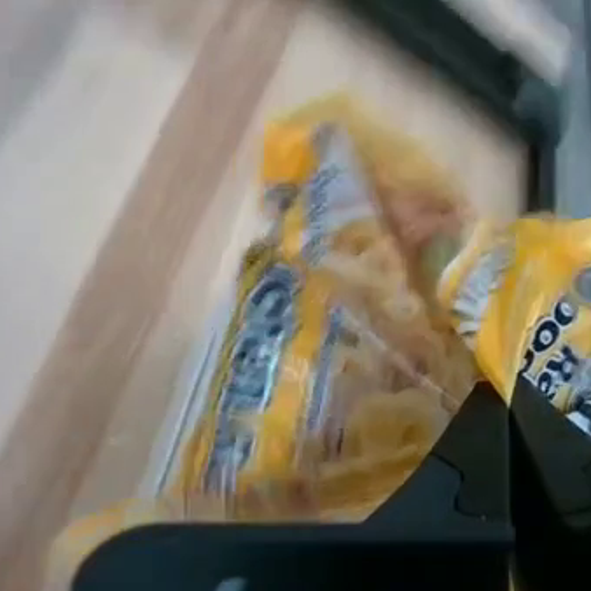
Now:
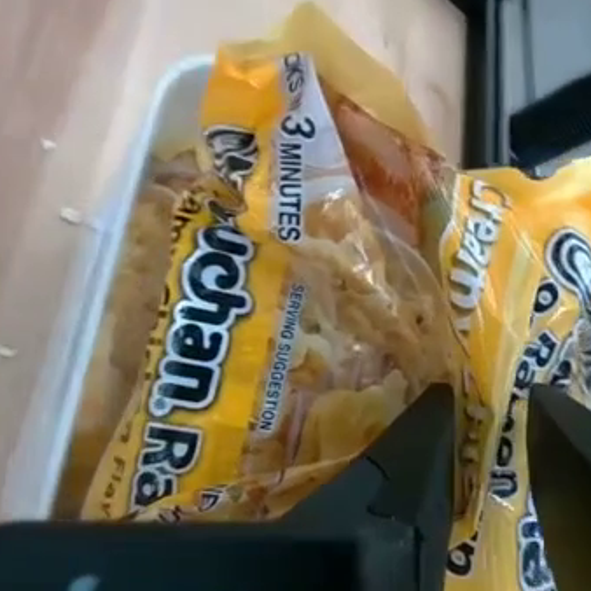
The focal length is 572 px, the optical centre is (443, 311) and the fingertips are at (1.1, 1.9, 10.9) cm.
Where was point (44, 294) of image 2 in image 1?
[159, 393]
